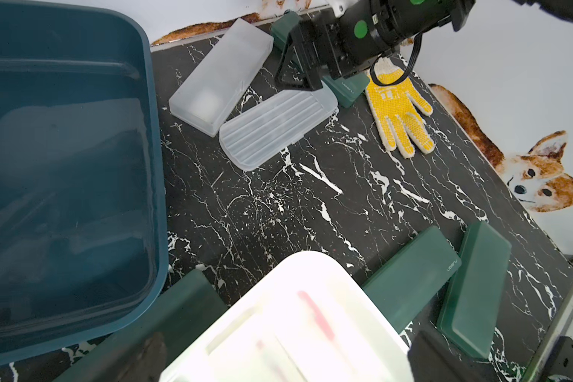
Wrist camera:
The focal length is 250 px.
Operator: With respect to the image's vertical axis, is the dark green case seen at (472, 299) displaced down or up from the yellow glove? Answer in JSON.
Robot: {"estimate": "down"}
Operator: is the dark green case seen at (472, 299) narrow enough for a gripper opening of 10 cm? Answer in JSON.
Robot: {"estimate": true}
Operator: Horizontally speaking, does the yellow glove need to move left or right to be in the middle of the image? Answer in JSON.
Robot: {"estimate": "left"}
